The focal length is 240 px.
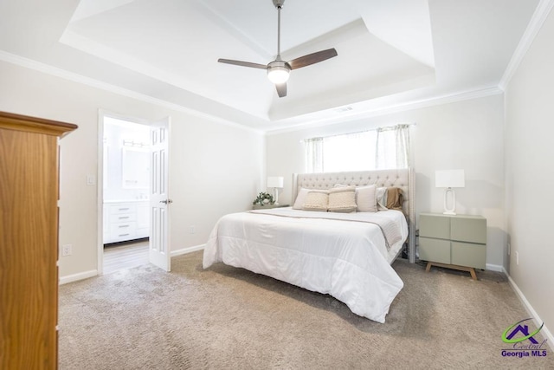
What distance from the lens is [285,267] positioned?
2486 millimetres

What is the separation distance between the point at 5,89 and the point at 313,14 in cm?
334

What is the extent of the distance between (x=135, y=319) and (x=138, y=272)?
4.04ft

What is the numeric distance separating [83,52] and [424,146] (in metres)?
4.52

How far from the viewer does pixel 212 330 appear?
1868 millimetres

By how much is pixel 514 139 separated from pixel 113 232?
20.2 ft

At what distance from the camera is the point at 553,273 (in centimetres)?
169

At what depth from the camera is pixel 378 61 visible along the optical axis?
341cm

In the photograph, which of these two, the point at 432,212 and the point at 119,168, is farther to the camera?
the point at 119,168

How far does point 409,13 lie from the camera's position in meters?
2.32

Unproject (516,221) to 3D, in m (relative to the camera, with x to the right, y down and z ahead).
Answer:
(2.58, 0.39, 2.60)

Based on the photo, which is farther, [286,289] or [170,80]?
[170,80]

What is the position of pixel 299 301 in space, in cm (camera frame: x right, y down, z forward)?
(21, 112, 232)

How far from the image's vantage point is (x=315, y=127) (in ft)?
16.3

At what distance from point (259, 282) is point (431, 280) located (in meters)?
2.04

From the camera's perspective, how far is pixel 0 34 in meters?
2.16

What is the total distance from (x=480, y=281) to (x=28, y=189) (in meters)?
3.97

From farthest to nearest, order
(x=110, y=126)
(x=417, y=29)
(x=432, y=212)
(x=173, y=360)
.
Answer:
(x=110, y=126), (x=432, y=212), (x=417, y=29), (x=173, y=360)

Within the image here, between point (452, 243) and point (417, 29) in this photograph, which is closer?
point (417, 29)

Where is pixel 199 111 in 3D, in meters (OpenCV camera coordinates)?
(-1.36, -1.29, 4.23)

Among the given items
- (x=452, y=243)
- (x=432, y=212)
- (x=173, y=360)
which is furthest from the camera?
(x=432, y=212)

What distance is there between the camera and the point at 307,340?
1742 millimetres

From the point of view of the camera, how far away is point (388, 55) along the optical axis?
3303mm
